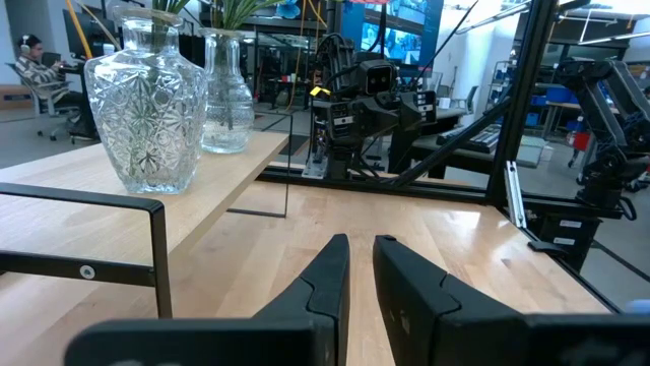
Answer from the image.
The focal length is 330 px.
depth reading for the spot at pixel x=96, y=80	8.1 inches
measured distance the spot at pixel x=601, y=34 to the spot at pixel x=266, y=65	167.8 inches
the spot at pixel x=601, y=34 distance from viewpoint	163.3 inches
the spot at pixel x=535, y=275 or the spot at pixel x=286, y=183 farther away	the spot at pixel x=286, y=183
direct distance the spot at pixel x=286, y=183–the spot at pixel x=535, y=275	19.1 inches
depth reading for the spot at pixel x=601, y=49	164.7 inches
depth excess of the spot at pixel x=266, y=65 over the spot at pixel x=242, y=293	140.8 inches
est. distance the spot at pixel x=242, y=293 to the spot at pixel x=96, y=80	10.7 inches
